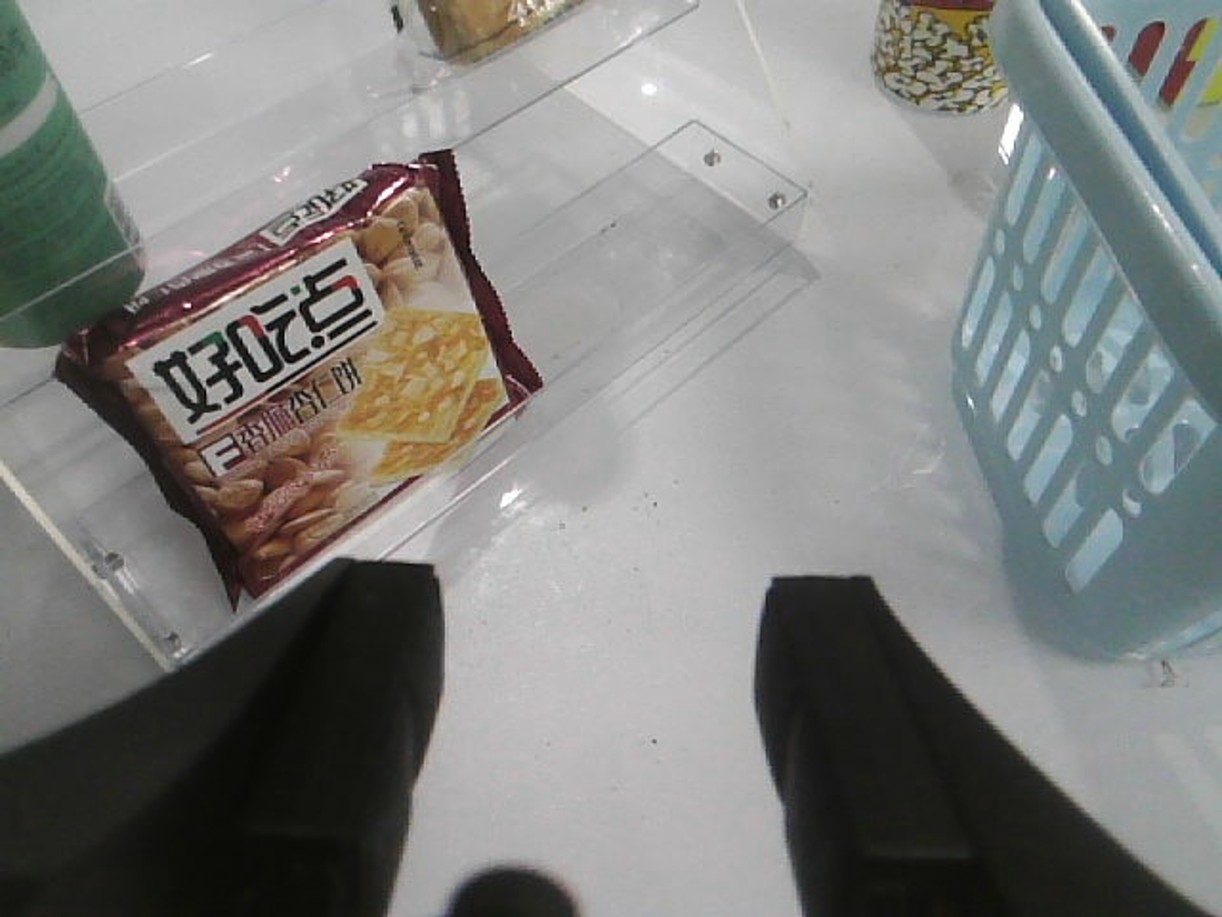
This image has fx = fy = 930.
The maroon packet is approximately 13.6 cm in width.
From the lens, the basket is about 30.5 cm away.
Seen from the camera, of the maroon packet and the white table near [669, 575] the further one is the white table.
